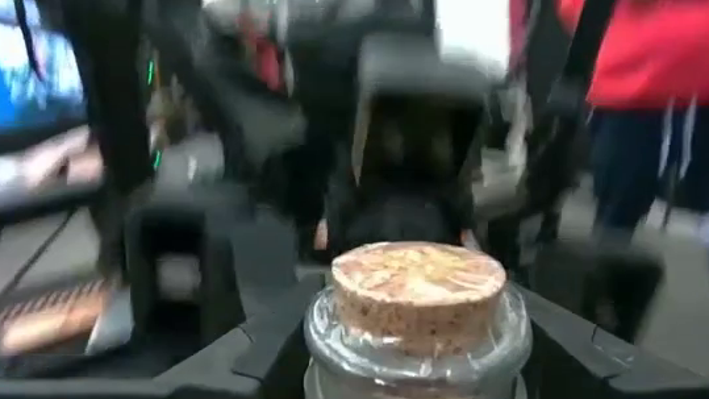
Checking the spot at [695, 162] against the spot at [101, 340], the farther from the camera turns out to be the spot at [695, 162].
The distance separating the spot at [8, 343] and the spot at [670, 96] is roughly 1.360 m.
The spot at [363, 29] has a depth from the camera of 0.202 m.
Of the two, the spot at [78, 354] and the spot at [171, 212], the farther is the spot at [78, 354].
The real-world distance between the spot at [695, 162] and the spot at [78, 354] is approximately 1.327 m.
